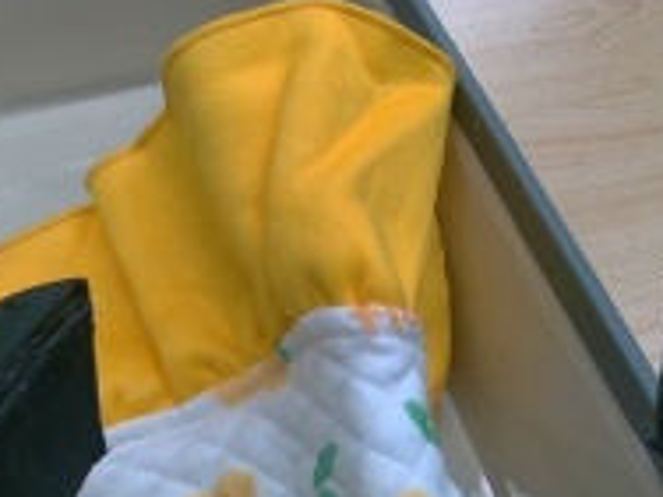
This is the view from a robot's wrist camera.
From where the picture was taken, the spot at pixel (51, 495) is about 81 millimeters away.
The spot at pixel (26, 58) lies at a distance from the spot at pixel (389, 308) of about 193 millimeters.
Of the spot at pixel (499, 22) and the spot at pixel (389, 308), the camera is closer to the spot at pixel (389, 308).
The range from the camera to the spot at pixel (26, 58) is 280 millimeters.
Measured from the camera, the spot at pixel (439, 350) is 213 millimeters away.
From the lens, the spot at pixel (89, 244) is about 222 millimeters away.
